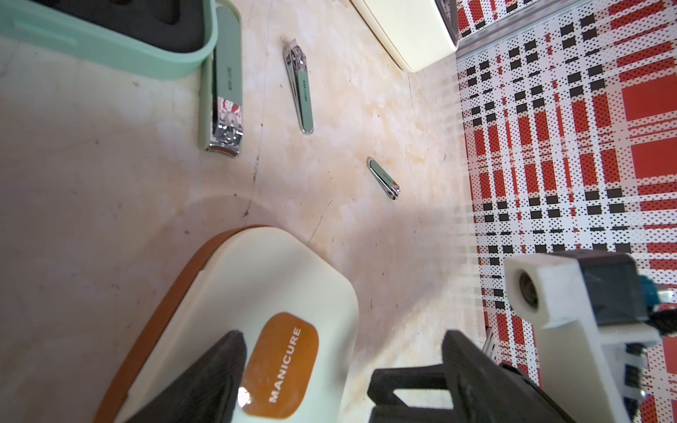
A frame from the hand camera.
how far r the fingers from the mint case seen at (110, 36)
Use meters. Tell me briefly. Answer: Looks like 0.133 m.
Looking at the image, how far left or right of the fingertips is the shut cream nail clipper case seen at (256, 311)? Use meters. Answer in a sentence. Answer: It's 0.039 m to the left.
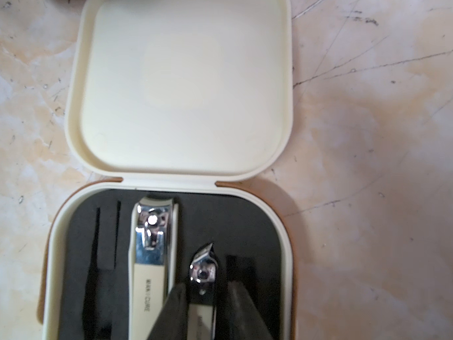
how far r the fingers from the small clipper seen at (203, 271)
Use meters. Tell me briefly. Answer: Looks like 0.013 m.
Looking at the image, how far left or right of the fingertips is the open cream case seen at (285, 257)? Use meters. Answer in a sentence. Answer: It's 0.039 m to the right.
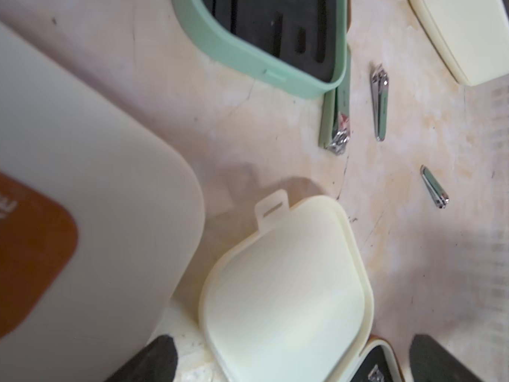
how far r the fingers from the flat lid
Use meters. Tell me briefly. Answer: Looks like 0.054 m.
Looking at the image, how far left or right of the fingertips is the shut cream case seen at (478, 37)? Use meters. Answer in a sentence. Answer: It's 0.206 m to the right.
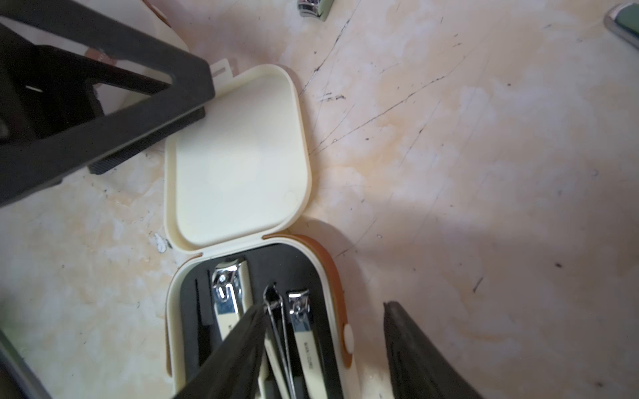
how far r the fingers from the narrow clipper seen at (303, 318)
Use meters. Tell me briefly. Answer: Looks like 0.028 m.
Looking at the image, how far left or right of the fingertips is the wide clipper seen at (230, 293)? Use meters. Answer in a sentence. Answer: It's 0.053 m to the left.
